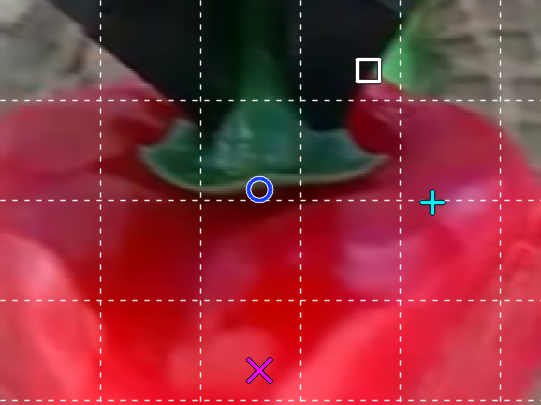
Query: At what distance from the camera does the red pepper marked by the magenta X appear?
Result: 7.9cm
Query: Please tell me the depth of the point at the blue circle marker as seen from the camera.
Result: 9.4cm
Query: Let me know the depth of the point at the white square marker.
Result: 8.6cm
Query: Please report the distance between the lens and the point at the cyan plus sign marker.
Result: 9.3cm
